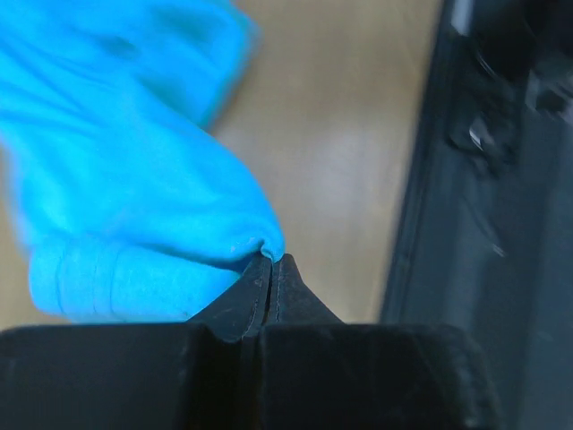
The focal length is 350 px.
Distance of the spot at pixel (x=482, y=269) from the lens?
31 cm.

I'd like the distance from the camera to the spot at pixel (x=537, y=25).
25 cm.

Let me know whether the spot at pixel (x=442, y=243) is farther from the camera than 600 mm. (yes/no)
No.

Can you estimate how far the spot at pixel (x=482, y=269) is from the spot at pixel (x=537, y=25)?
19 cm.

